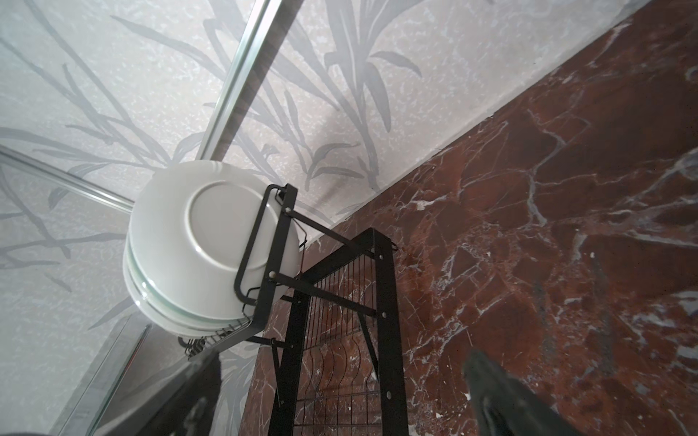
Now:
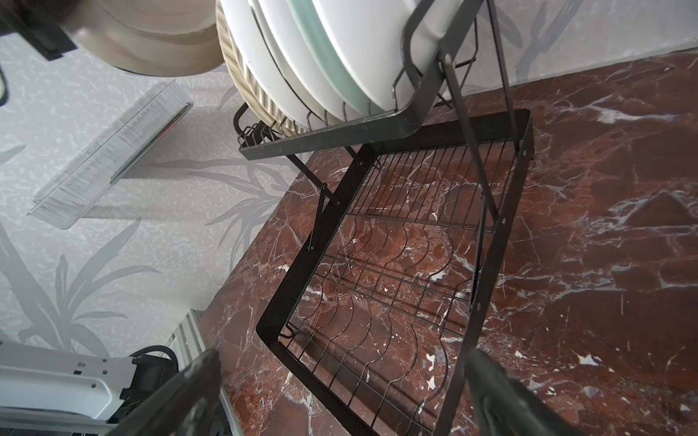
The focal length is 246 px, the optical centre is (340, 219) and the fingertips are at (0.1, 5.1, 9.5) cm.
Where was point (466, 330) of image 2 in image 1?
[383, 422]
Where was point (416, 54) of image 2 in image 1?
[250, 284]
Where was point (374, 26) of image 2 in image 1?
[217, 292]
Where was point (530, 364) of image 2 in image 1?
[446, 420]
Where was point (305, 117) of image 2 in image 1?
[216, 334]
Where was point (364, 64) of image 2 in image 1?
[221, 309]
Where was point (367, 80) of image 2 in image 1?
[227, 314]
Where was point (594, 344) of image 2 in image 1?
[468, 379]
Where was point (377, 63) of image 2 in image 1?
[228, 304]
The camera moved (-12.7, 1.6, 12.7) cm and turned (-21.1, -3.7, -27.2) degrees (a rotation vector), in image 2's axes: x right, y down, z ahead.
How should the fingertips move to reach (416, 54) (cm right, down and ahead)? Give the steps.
Match in image 1: (250, 284)
Lens distortion: small
Corrected for the turn = (250, 284) rotated by (21.1, 3.7, 27.2) degrees = (269, 151)
Disparity in x = 269 − 416 = -147 px
Pixels from centre = 269 − 340 = -71 px
Depth = (focal length × move right − pixels from centre × move ahead) ÷ disparity = (246 × (-12.7) − (-71) × 12.7) ÷ (-147) = (-3124.2 − (-901.7)) ÷ (-147) = -2222.5 ÷ (-147) = 15.1 cm
Right of the camera ≈ 4.7 cm
Down from the camera ≈ -9.5 cm
From the fingertips = (right, down, depth) − fingertips = (4.7, -9.5, 15.1) − (0.1, 5.1, 9.5) = (4.6, -14.6, 5.6) cm
Between the fingers? no
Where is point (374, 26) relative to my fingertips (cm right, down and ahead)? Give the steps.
Match in image 1: (217, 292)
Lens distortion: small
Corrected for the turn = (217, 292) rotated by (21.1, 3.7, 27.2) degrees = (238, 143)
Disparity in x = 238 − 374 = -136 px
Pixels from centre = 238 − 340 = -102 px
Depth = (focal length × move right − pixels from centre × move ahead) ÷ disparity = (246 × (-12.7) − (-102) × 12.7) ÷ (-136) = (-3124.2 − (-1295.4)) ÷ (-136) = -1828.8 ÷ (-136) = 13.4 cm
Right of the camera ≈ 1.9 cm
Down from the camera ≈ -9.8 cm
From the fingertips = (right, down, depth) − fingertips = (1.9, -9.8, 13.4) − (0.1, 5.1, 9.5) = (1.8, -14.9, 3.9) cm
Between the fingers? no
